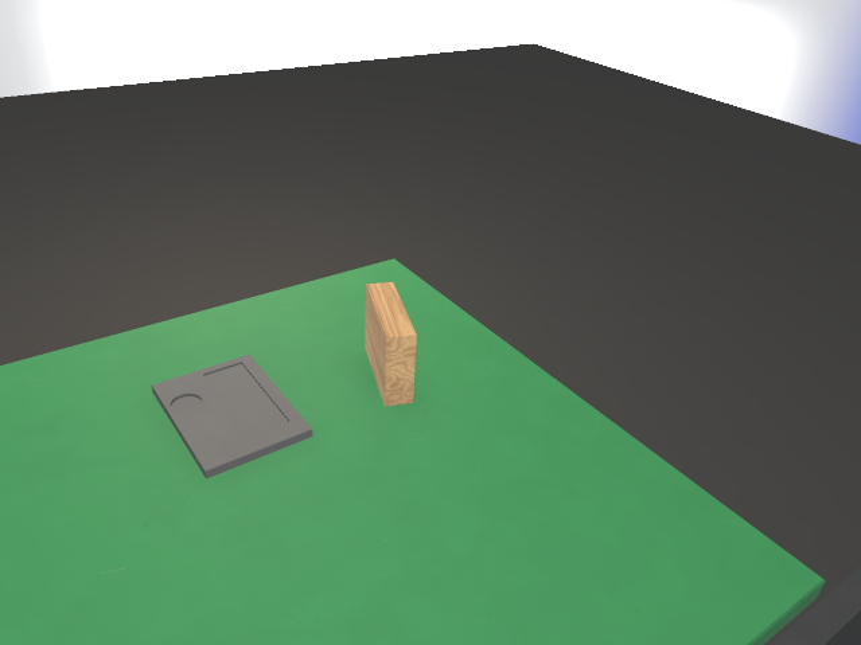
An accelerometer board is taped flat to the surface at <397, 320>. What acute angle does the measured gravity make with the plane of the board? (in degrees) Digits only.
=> 90
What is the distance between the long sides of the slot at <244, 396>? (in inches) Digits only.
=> 2
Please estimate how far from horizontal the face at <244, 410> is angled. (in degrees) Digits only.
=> 0
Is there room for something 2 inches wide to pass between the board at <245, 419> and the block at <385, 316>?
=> yes
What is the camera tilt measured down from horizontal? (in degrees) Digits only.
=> 33
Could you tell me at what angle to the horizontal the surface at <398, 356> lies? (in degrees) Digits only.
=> 90
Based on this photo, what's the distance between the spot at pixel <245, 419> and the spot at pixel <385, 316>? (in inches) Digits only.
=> 8
